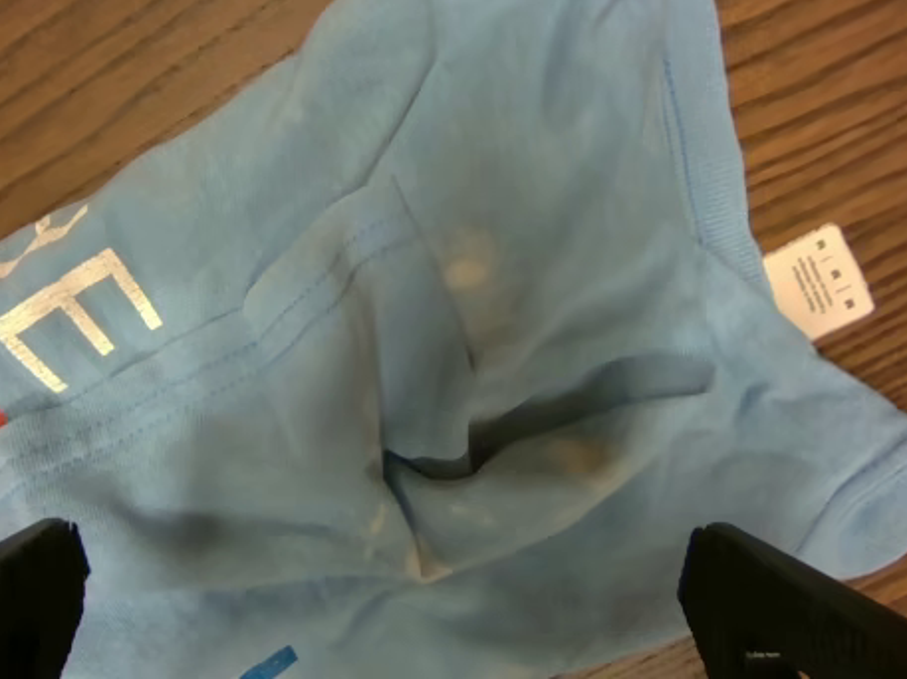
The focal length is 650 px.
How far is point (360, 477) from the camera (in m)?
0.155
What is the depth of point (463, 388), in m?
0.160
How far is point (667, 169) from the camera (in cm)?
15.7
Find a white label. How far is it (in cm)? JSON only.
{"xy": [820, 282], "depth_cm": 17.0}
